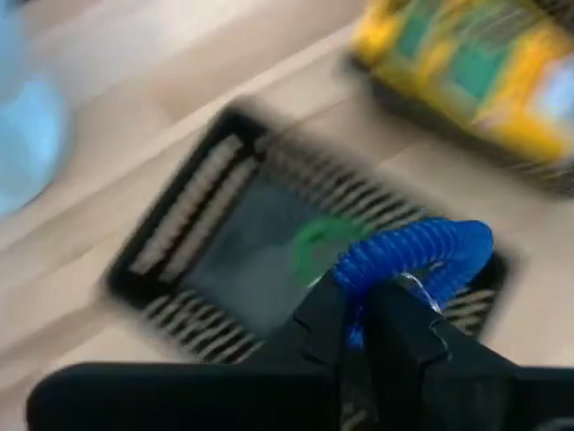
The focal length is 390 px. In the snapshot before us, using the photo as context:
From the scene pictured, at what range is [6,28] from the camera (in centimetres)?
20.4

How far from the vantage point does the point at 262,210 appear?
0.765ft

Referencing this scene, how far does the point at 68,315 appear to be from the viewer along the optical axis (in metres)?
0.235

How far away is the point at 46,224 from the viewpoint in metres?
0.251

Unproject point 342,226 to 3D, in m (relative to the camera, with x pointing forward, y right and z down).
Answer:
(0.217, 0.032, 0.006)

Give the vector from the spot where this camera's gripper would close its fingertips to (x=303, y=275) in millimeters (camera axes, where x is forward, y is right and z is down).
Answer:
(111, -9, 14)

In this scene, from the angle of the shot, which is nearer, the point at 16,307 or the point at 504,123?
the point at 504,123

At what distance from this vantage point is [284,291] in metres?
0.220

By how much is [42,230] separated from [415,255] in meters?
0.241

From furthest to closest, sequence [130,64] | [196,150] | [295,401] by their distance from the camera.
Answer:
[130,64] > [196,150] > [295,401]

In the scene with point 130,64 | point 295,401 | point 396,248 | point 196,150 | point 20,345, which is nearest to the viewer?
point 295,401

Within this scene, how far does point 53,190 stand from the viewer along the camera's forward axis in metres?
0.255

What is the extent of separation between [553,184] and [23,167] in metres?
0.314

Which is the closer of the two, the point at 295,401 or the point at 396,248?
the point at 295,401

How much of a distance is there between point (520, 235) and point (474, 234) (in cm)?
13.7

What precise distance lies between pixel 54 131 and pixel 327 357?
0.260m

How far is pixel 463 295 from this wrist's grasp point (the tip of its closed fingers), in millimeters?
88

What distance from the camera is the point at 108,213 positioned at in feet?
0.810

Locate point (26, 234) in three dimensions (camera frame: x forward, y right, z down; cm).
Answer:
(25.1, -16.1, 1.2)

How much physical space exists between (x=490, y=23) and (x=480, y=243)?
156 mm

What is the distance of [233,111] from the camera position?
0.193m

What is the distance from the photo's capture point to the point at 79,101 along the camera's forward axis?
0.882ft

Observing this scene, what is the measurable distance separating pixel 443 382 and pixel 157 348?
204 millimetres

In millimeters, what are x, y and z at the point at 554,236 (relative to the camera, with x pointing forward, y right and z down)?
(210, 154, 12)

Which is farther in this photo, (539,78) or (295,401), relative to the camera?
(539,78)

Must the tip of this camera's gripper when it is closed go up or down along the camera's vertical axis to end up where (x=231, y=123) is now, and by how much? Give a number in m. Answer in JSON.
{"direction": "up", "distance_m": 0.066}

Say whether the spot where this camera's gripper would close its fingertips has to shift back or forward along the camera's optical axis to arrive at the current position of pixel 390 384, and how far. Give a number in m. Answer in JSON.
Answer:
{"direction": "back", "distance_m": 0.036}
